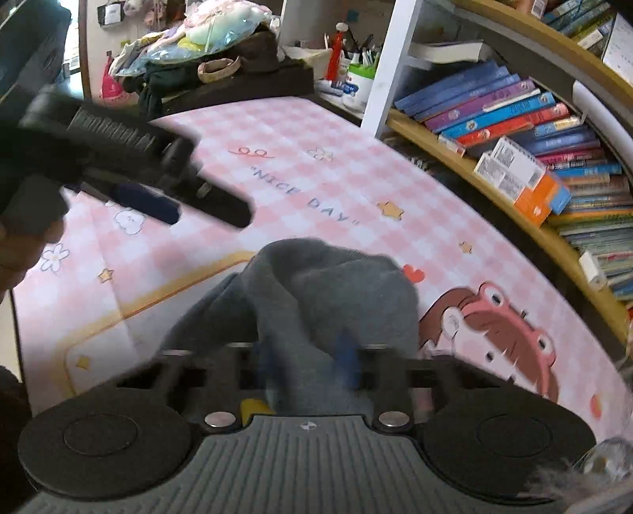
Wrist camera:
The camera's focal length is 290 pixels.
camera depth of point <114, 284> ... 0.227 m
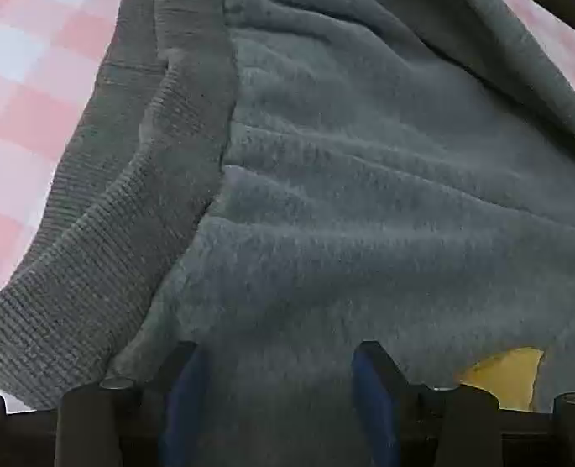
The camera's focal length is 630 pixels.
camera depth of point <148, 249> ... 0.158 m
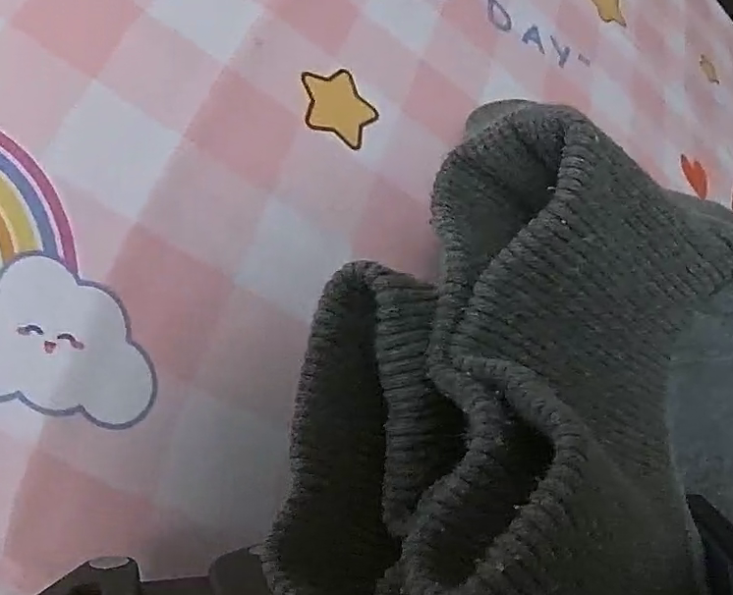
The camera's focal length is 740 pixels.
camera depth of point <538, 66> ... 0.271 m
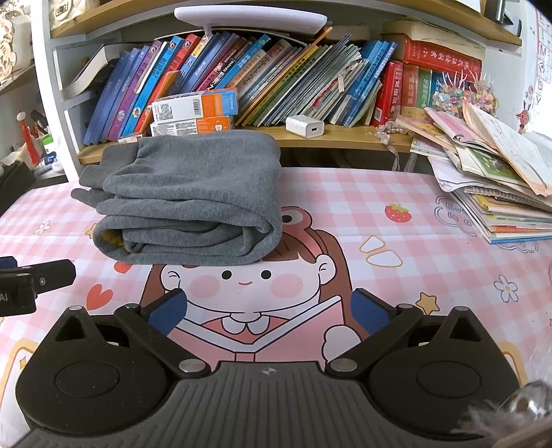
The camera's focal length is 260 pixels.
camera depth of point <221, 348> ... 0.180 m
